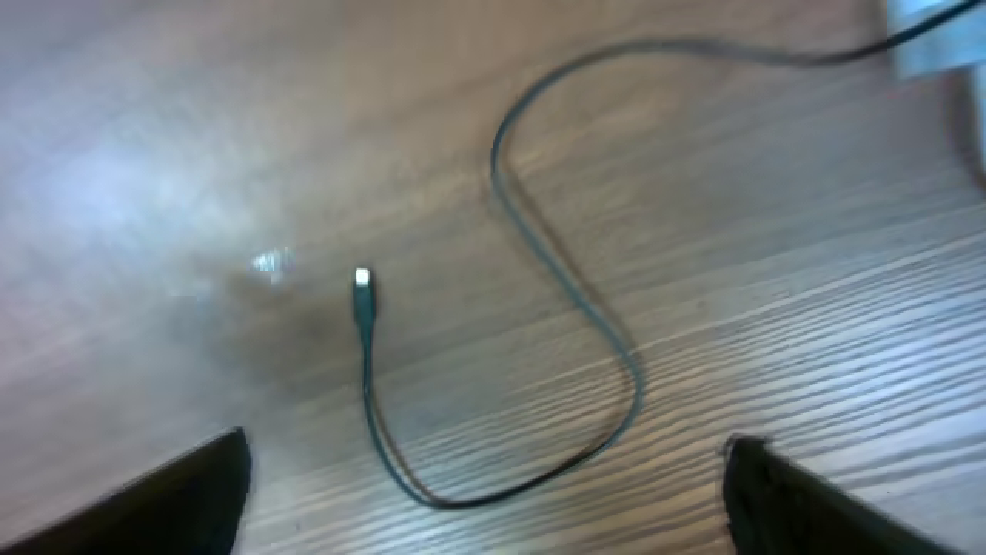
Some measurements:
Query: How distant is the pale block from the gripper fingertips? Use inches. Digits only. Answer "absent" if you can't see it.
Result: 12.0
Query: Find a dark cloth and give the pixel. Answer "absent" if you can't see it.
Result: absent
